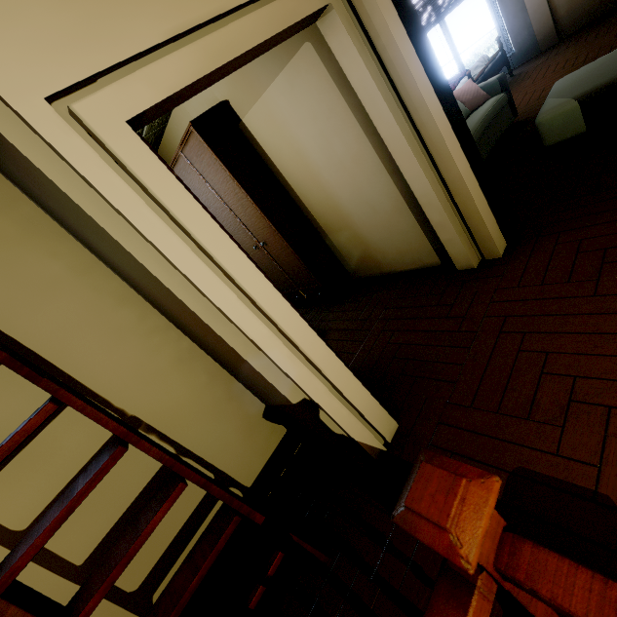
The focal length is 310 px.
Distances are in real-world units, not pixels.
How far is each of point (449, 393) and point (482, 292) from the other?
2.98 feet

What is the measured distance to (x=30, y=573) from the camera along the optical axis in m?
1.53

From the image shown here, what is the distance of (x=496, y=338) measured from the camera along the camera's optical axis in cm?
201

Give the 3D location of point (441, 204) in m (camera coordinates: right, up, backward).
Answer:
(1.02, 0.80, -2.40)

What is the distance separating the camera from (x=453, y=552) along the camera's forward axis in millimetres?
467

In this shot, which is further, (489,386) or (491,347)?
(491,347)

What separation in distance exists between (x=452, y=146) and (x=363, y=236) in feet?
4.16

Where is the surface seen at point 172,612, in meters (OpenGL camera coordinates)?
(-0.55, -1.23, -1.25)

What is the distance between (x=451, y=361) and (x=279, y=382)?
4.05 ft

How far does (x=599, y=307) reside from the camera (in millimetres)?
1733

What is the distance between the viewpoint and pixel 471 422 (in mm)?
1720

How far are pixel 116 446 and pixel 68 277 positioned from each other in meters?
0.98

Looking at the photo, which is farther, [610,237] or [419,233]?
[419,233]

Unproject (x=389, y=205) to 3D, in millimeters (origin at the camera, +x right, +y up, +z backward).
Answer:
(737, 939, -2845)

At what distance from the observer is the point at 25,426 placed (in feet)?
3.70

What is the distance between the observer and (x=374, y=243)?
10.9ft

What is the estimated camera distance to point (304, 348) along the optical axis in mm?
1620

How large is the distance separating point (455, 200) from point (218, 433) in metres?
2.43

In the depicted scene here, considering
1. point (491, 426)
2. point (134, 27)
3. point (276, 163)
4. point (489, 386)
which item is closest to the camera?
point (134, 27)

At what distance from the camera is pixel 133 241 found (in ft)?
4.03

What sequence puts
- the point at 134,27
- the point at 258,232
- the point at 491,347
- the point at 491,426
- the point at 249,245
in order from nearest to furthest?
1. the point at 134,27
2. the point at 491,426
3. the point at 491,347
4. the point at 258,232
5. the point at 249,245

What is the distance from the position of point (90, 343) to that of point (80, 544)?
1.06 m

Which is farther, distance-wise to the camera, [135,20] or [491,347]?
[491,347]
